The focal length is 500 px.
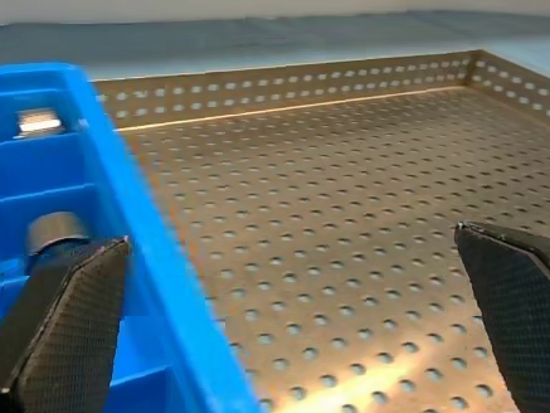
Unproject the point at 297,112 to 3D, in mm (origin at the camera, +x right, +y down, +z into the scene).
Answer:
(19, -82, 435)

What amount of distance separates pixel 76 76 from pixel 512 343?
27.9 cm

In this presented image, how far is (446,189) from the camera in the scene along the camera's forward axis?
0.362 metres

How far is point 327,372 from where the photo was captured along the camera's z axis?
22.6 cm

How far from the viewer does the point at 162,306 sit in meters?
0.158

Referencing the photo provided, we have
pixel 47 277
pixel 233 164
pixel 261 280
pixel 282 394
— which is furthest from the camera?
pixel 233 164

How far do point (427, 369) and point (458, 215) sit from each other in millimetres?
133

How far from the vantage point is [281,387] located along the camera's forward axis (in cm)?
21.6

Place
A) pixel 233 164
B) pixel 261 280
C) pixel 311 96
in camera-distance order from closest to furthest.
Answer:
pixel 261 280
pixel 233 164
pixel 311 96

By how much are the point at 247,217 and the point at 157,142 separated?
0.341 ft

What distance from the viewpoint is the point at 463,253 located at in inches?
4.20

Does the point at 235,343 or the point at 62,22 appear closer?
the point at 235,343

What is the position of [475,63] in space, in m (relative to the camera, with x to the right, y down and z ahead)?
(0.208, -0.150, 0.524)

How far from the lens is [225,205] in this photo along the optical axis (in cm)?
31.2

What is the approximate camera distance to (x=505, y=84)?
1.647ft

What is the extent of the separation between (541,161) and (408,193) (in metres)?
0.143

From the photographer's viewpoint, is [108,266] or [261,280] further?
[261,280]

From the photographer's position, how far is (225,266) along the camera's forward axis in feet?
0.884

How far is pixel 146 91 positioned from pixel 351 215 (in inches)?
6.95

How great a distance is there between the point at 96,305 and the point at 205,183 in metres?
0.246

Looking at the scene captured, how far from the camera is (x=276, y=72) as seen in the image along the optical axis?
0.411 metres

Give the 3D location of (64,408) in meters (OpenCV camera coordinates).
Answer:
(-0.030, 0.029, 0.071)

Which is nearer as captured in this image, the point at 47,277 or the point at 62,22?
the point at 47,277
